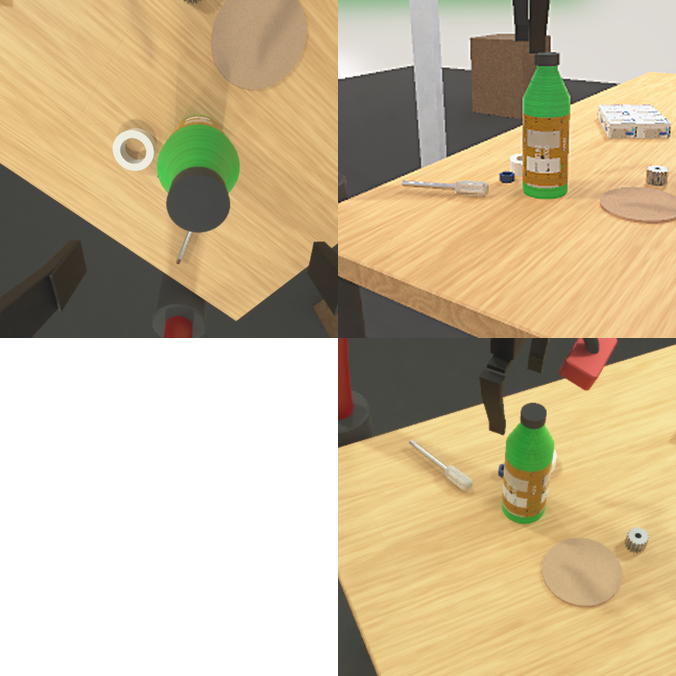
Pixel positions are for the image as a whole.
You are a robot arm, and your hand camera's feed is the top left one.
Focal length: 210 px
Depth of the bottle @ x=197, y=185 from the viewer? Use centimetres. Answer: I'd estimate 9.5 cm.
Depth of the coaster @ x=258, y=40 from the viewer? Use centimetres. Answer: I'd estimate 21.8 cm.
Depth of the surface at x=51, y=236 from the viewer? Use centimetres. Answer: I'd estimate 125.3 cm.
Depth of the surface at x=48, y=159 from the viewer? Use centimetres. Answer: I'd estimate 30.1 cm.
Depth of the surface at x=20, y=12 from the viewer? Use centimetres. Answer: I'd estimate 24.8 cm.
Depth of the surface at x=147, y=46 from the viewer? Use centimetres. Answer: I'd estimate 24.0 cm.
